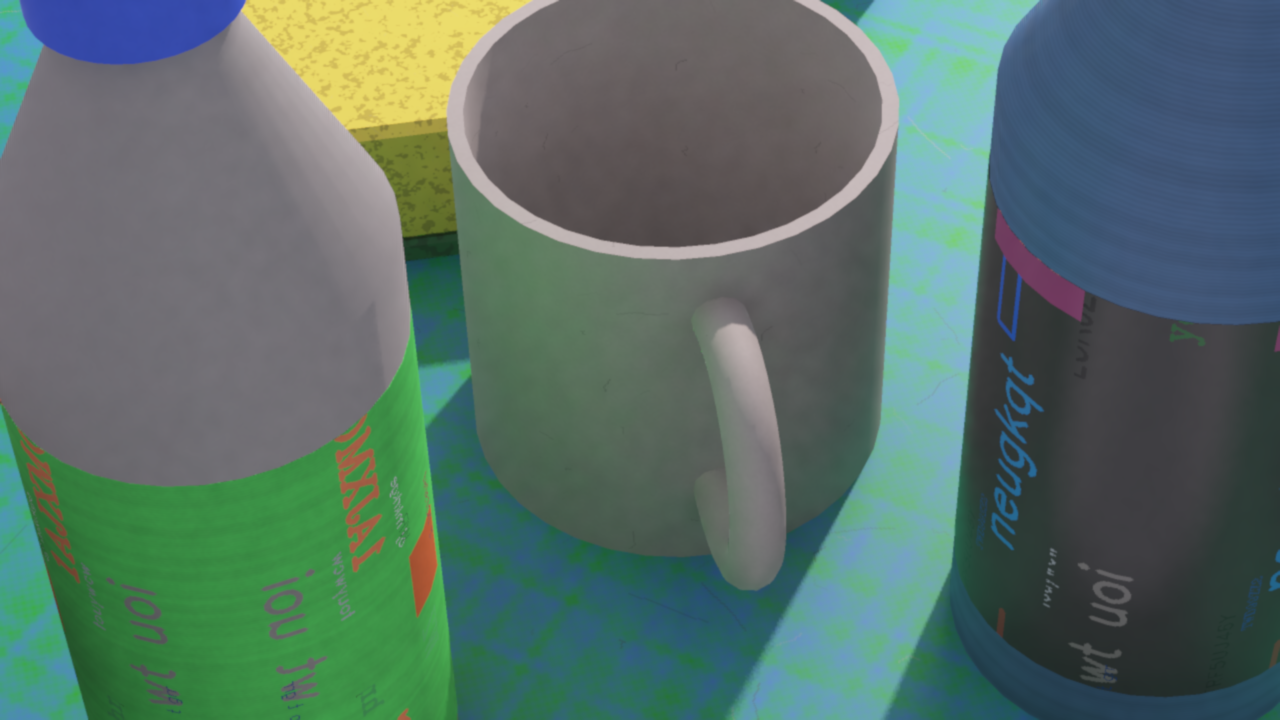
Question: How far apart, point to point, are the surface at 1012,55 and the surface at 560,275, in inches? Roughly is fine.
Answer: ~4 inches

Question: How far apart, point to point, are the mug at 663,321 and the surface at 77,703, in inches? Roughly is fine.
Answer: ~5 inches

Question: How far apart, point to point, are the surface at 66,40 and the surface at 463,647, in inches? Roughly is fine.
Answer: ~7 inches

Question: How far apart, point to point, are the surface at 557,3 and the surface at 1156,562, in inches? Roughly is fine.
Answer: ~6 inches

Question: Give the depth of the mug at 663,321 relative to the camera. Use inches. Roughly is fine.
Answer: ~18 inches

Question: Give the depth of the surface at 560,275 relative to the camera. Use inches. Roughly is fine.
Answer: ~18 inches

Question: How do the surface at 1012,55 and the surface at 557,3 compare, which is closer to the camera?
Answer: the surface at 1012,55

